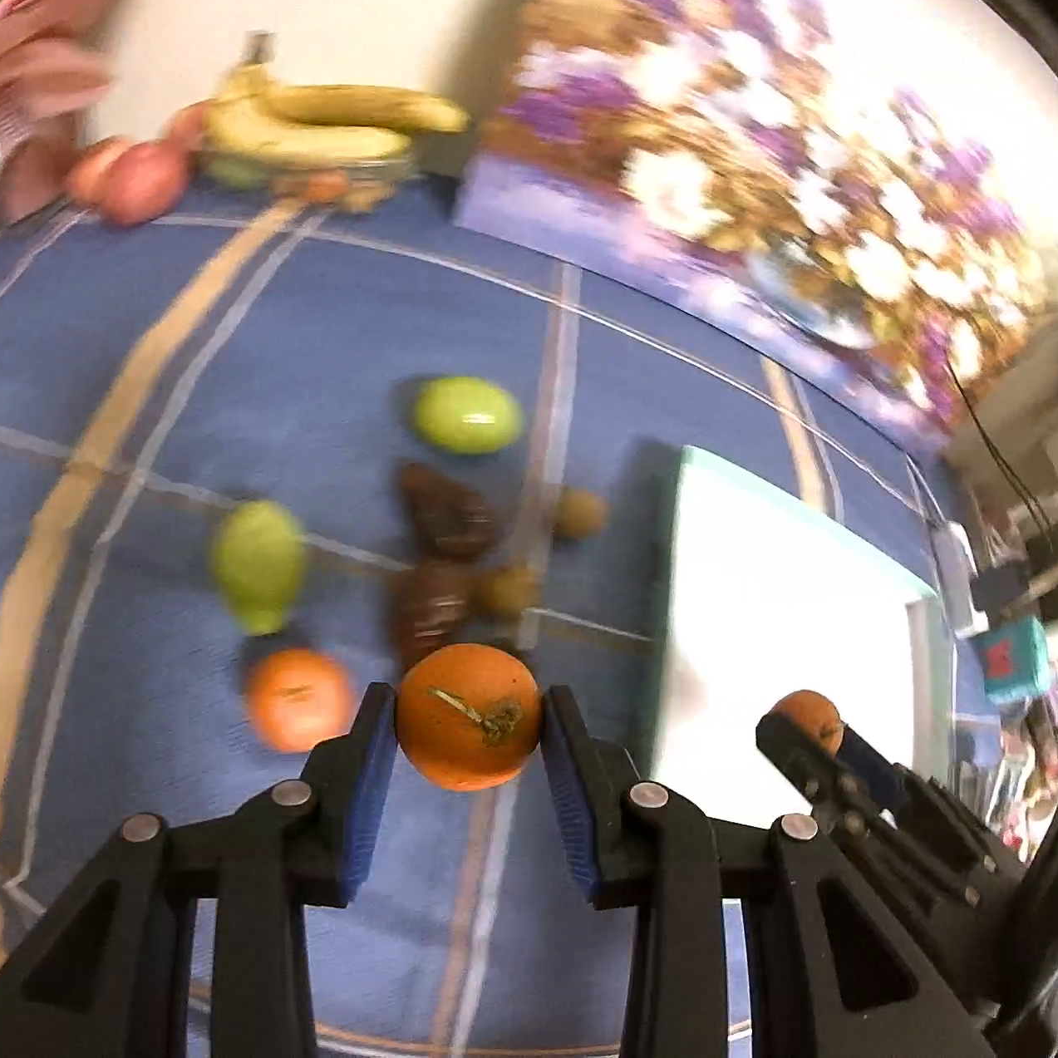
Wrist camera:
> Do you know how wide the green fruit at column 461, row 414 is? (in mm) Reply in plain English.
Maybe 38 millimetres.
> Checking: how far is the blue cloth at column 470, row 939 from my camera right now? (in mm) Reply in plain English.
That's 166 millimetres.
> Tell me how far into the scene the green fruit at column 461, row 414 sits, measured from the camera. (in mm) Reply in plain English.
That's 231 millimetres.
